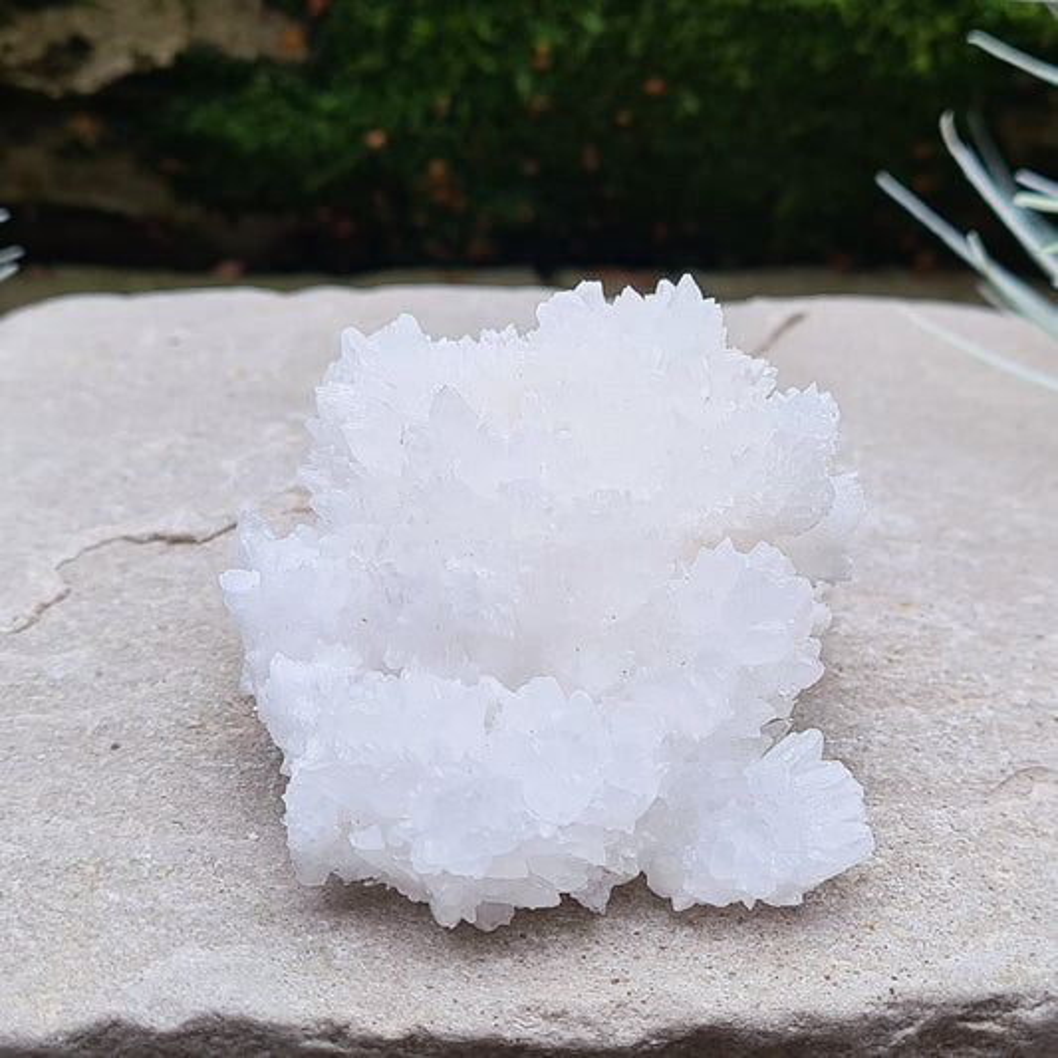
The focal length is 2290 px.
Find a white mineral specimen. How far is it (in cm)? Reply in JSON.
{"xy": [556, 618], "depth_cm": 28.3}
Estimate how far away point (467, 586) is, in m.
0.28
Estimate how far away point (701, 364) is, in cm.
30.2
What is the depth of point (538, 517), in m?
0.28
